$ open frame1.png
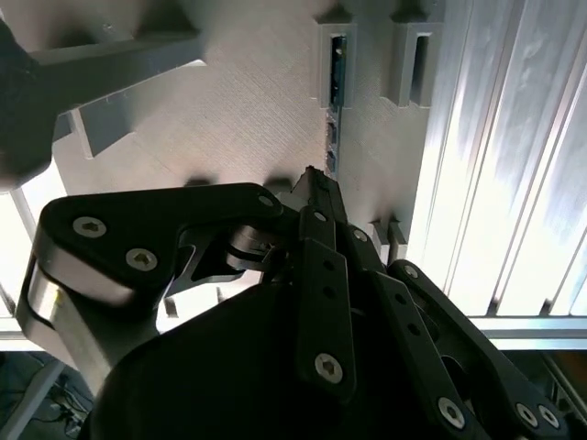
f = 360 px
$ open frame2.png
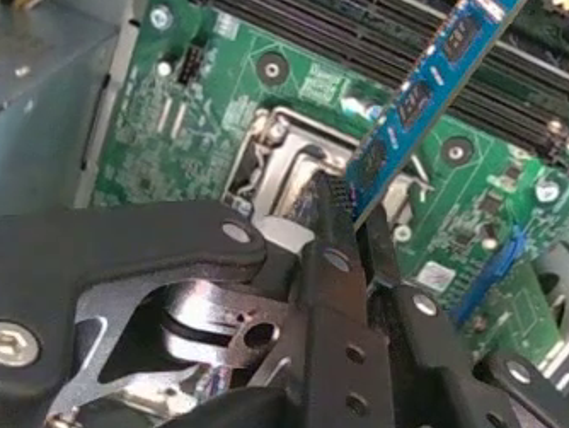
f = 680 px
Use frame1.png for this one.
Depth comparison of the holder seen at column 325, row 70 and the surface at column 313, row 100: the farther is the surface at column 313, row 100.
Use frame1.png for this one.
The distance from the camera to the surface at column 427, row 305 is eleven centimetres.
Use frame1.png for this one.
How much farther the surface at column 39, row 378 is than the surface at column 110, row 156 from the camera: one hundred thirty centimetres.
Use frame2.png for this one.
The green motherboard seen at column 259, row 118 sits twenty-six centimetres from the camera.
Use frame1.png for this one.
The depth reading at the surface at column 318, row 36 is seventeen centimetres.
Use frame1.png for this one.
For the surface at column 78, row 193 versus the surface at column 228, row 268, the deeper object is the surface at column 78, row 193.
